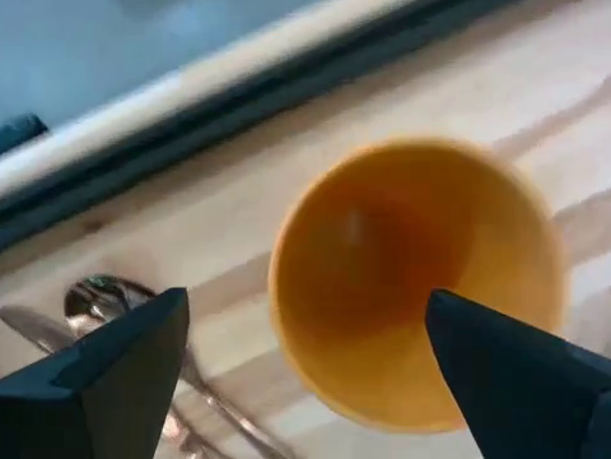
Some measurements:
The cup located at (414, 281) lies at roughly 18.8 cm from the camera.
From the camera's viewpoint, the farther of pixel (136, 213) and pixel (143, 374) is pixel (136, 213).
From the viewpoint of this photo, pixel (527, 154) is 21.9 cm away.
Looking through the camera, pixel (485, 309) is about 9.5 cm away.
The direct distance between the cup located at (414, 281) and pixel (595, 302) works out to 10.9 cm.
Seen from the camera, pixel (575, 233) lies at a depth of 22.3 cm.
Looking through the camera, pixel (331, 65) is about 19.6 cm away.
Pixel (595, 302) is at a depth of 22.5 cm.
